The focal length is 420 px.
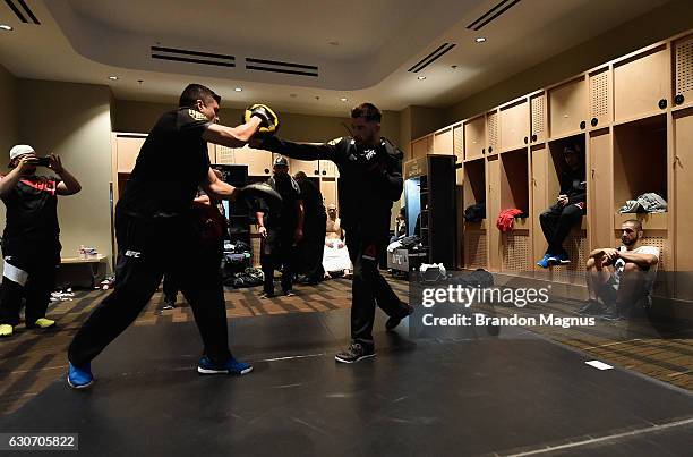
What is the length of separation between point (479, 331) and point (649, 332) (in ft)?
4.27

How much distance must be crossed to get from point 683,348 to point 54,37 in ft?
21.7

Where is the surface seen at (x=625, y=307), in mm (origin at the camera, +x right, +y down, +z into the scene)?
(2314, 657, 3523)

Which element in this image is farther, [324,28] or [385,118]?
[385,118]

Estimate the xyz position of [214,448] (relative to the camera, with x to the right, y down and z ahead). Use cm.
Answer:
(-43, 71, 137)

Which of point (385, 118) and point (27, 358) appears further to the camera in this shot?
point (385, 118)

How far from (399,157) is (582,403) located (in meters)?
1.52

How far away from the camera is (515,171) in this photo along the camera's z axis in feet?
19.7

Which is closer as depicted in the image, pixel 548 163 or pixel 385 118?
pixel 548 163

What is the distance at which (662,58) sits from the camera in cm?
380

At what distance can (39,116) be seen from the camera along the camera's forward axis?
20.6 ft

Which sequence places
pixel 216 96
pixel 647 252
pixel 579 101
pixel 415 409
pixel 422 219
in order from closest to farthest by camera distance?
pixel 415 409 < pixel 216 96 < pixel 647 252 < pixel 579 101 < pixel 422 219

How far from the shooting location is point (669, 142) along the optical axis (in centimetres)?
371

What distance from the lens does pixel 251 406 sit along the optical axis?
1694mm

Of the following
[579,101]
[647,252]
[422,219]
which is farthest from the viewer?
[422,219]

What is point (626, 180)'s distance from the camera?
4.28 metres

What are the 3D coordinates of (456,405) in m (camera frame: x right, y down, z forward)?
(0.44, 0.70, 1.69)

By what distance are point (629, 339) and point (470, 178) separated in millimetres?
4284

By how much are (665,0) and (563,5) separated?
1.03 meters

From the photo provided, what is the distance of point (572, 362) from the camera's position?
220 centimetres

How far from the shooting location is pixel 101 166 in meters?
6.63

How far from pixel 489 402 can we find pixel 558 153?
424 cm

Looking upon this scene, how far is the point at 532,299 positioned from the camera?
4.30 m
